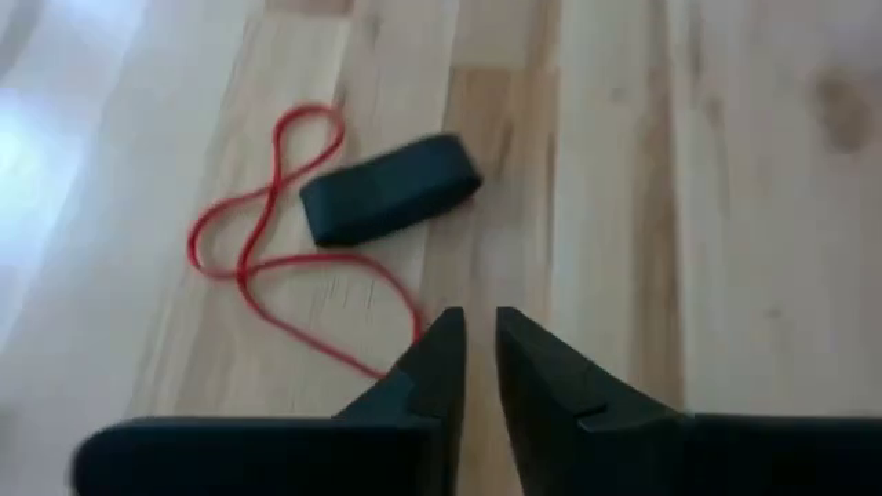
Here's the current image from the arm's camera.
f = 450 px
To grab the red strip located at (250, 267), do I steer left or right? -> left
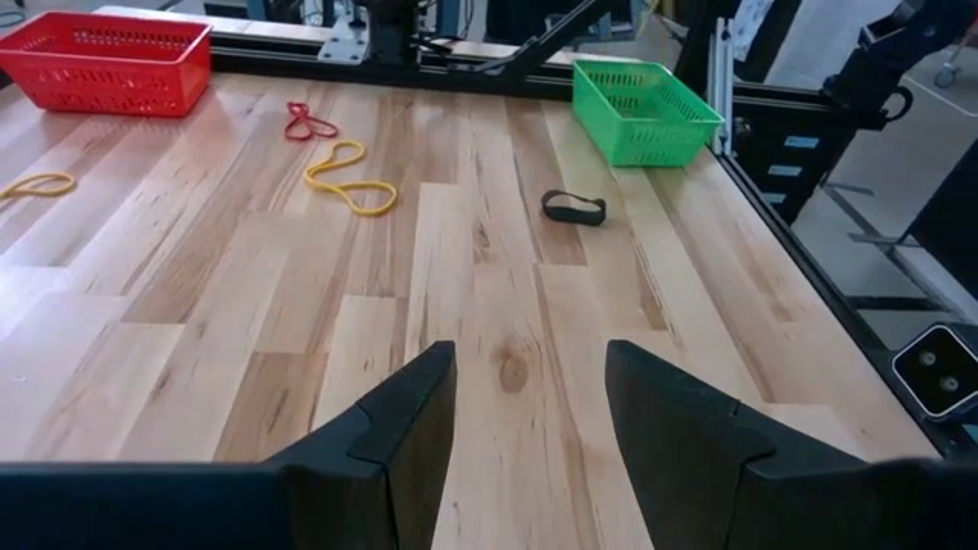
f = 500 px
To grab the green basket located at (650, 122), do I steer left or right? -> right
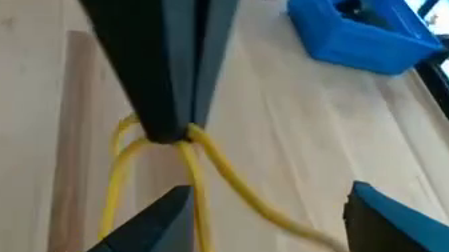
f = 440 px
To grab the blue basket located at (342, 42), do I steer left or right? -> right
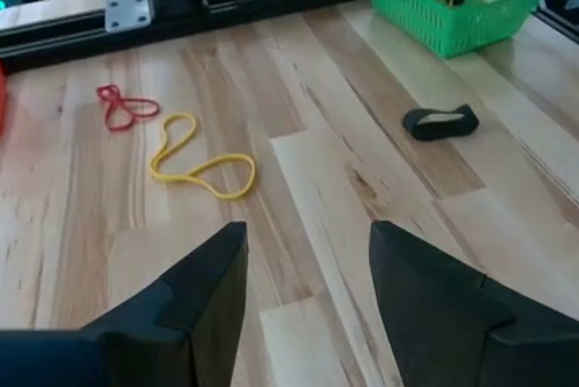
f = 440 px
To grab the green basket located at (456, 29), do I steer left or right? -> right
